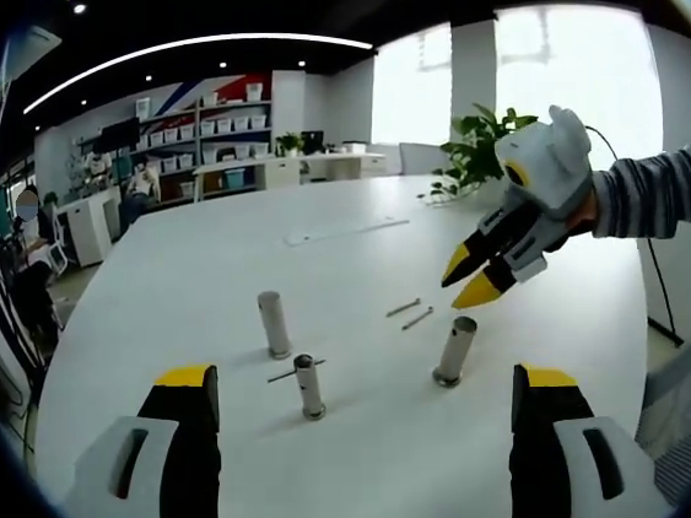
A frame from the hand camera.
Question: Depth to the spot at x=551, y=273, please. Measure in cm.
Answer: Roughly 36.2 centimeters from the viewpoint.

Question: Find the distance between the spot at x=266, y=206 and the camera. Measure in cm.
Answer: Close to 74.5 centimeters.

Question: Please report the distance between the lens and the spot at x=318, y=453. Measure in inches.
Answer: It's roughly 5.7 inches from the lens.

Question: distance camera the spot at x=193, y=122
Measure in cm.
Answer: Depth: 392.6 centimeters.

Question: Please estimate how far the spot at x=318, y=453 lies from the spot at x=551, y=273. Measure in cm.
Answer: I'd say 46.1 centimeters.

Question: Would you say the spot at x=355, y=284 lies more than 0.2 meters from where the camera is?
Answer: yes

